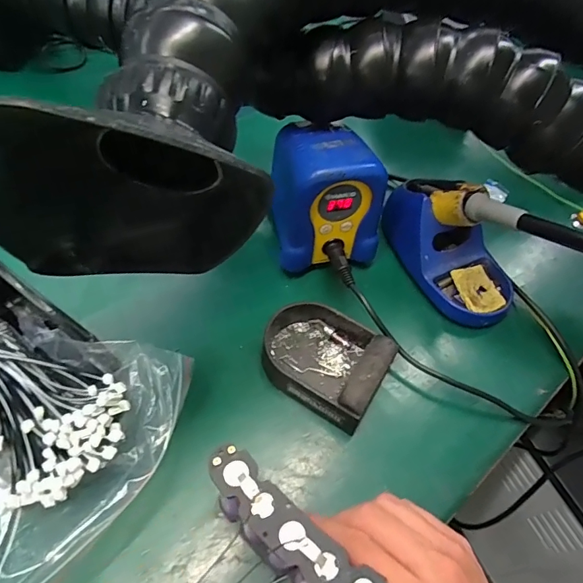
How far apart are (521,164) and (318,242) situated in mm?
187

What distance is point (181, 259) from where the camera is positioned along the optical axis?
0.310 meters

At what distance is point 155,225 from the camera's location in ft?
0.959

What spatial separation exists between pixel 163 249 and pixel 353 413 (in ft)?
0.579

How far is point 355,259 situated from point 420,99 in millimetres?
149

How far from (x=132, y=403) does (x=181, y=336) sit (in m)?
0.103

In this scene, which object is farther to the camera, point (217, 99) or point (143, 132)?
point (217, 99)

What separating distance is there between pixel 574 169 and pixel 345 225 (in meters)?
0.191

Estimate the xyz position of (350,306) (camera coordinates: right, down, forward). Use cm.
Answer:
(5.4, 1.4, 40.9)

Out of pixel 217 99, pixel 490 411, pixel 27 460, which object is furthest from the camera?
pixel 490 411

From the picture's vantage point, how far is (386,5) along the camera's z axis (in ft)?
1.136

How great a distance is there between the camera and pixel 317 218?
381 millimetres

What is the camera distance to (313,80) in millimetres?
352

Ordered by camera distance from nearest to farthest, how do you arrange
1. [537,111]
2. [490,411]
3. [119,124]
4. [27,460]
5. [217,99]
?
[119,124]
[217,99]
[27,460]
[537,111]
[490,411]

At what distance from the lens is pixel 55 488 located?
251 mm

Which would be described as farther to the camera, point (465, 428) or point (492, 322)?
point (492, 322)

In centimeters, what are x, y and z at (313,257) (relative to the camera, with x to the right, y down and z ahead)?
(2.1, -3.2, 41.7)

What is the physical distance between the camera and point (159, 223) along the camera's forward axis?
0.291 metres

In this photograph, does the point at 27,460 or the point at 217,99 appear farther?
the point at 27,460

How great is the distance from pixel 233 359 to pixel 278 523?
0.156m

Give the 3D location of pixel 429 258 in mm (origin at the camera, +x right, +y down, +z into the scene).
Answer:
(129, -30, 415)

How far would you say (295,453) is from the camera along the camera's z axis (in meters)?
0.331

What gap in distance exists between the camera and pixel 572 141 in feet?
1.119
